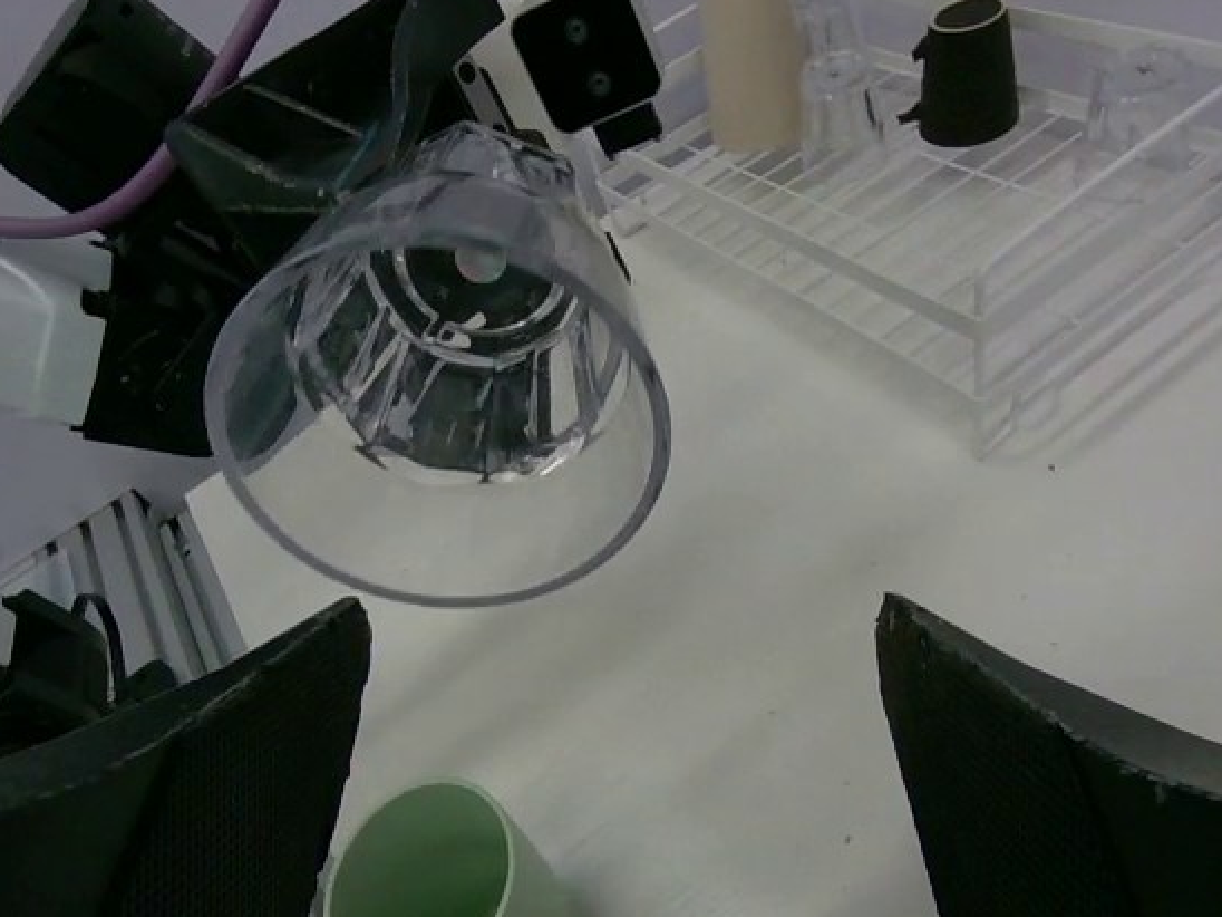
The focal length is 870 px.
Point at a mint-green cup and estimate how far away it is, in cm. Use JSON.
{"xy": [440, 900], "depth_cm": 37.1}
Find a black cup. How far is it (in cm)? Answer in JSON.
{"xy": [964, 108], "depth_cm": 60.0}
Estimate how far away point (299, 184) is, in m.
0.18
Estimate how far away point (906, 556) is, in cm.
47.0
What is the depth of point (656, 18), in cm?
76.6
